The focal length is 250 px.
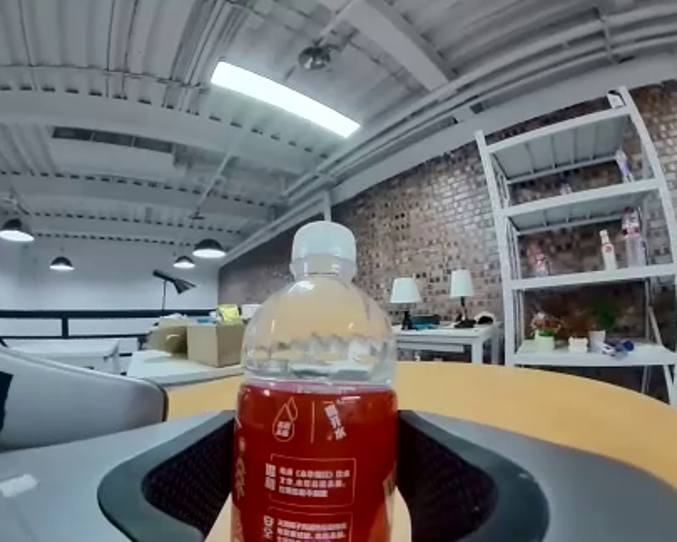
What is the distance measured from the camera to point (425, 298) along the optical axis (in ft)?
7.682

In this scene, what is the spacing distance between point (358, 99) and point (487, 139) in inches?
50.39

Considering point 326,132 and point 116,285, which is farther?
point 116,285

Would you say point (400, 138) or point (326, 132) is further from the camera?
point (326, 132)

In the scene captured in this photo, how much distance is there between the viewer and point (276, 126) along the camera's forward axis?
2574 millimetres

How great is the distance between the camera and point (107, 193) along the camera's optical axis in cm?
275.4

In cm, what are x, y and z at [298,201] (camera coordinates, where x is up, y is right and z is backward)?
(110.4, -62.2, -385.7)

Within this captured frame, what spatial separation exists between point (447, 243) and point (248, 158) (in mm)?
2269

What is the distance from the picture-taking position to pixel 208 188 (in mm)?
2884

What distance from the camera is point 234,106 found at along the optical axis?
7.075 feet

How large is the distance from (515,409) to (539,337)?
1289 mm

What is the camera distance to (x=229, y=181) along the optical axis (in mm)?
3145

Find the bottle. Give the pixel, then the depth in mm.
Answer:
[316, 487], 60 mm

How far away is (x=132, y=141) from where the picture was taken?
2014 mm

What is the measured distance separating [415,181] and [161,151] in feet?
9.254

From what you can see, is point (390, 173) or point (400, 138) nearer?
point (400, 138)

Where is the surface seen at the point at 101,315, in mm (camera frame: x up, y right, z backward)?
(-337, -1915, -1498)

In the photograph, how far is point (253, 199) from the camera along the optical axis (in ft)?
14.107
